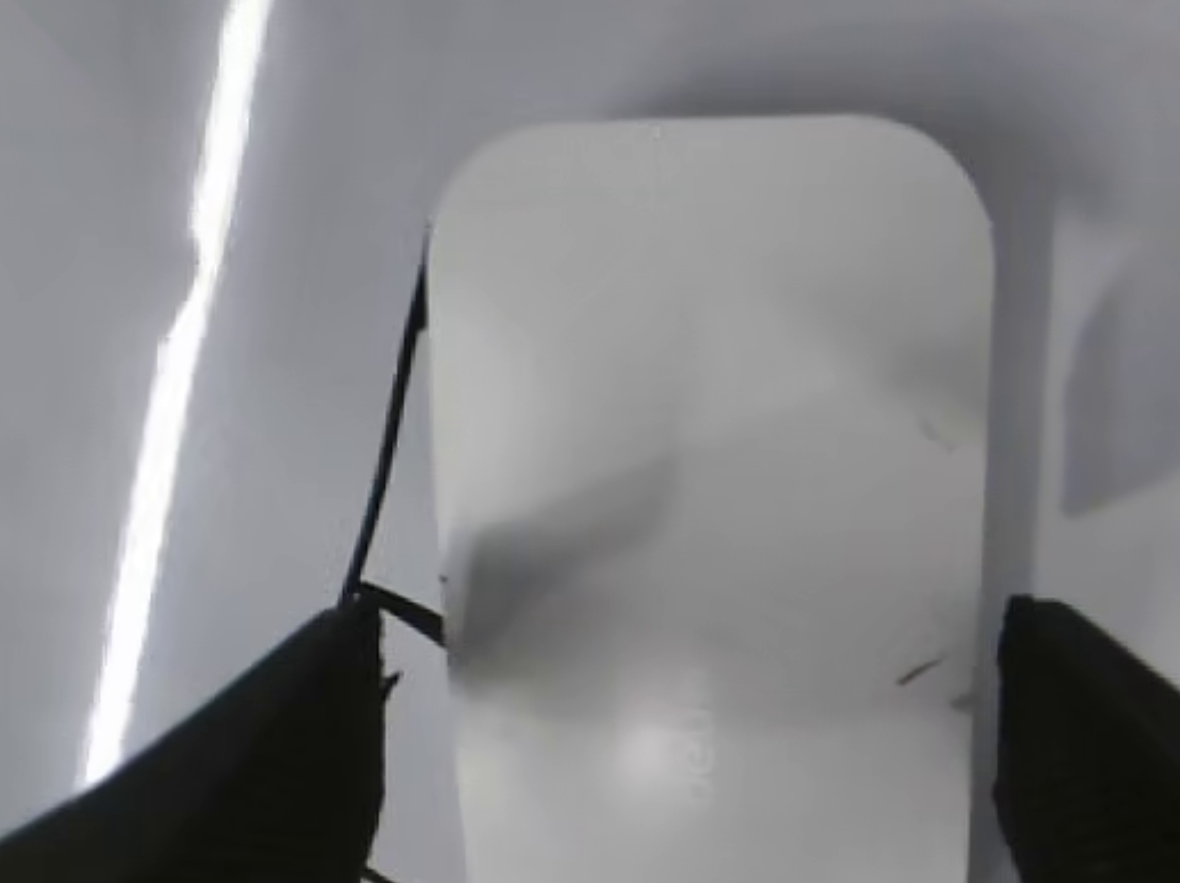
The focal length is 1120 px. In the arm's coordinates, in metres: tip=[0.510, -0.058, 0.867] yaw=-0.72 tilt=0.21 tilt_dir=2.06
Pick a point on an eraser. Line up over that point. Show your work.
Eraser: at (701, 555)
Spot straight below the gripper: (687, 664)
Offset right in the picture ≈ 0.001 m
Offset up in the picture ≈ 0.013 m
Picture right, in the arm's axes = (cos(yaw), sin(yaw)) = (cos(-0.72), sin(-0.72)) = (0.752, -0.659)
Picture up, in the arm's axes = (-sin(yaw), cos(yaw)) = (0.659, 0.752)
Move = offset right × picture right + offset up × picture up = 0.001 × (0.752, -0.659) + 0.013 × (0.659, 0.752) = (0.009, 0.009) m
New position = tip + move = (0.510, -0.058) + (0.009, 0.009) = (0.519, -0.049) m
Distance to move = √(0.009² + 0.009²) = 0.013 m
Already lined up (within 0.02 m)? 0.013 < 0.02, so yes
